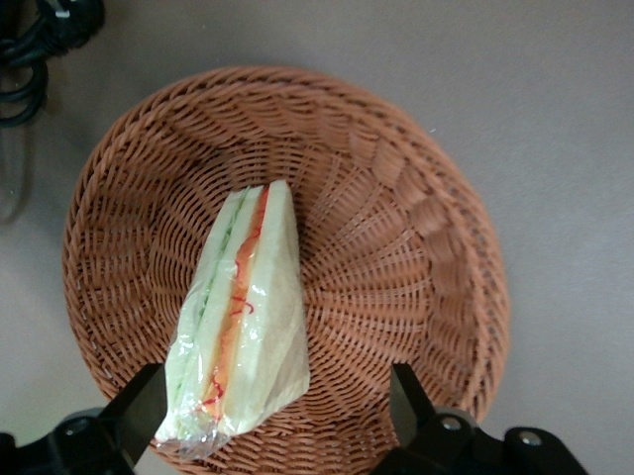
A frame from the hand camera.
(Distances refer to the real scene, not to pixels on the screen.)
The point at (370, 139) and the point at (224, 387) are 0.149 metres apart.
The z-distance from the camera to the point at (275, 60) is 0.256 metres.
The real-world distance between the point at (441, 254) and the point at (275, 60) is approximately 0.166 metres.
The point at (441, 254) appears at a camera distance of 0.230 metres.
